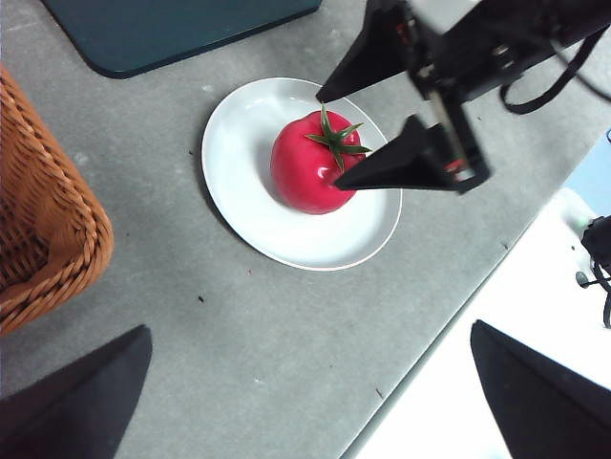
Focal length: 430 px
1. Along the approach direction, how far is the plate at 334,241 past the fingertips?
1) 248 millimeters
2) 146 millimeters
1) 248 millimeters
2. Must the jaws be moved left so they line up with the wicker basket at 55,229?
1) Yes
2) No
1) Yes
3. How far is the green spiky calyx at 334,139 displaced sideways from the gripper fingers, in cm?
Right: 1.6 centimeters.
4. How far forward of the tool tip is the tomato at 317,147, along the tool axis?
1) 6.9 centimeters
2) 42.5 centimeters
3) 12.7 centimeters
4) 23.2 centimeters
4) 23.2 centimeters
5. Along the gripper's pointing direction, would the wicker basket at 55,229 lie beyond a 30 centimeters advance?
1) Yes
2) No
2) No
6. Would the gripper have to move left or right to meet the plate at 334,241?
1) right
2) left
1) right
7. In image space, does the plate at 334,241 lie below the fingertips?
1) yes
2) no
2) no
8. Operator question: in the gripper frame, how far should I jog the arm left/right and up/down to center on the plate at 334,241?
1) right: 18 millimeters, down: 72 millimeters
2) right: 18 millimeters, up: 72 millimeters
1) right: 18 millimeters, down: 72 millimeters
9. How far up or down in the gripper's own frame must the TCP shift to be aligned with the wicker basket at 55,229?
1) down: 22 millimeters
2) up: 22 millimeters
1) down: 22 millimeters
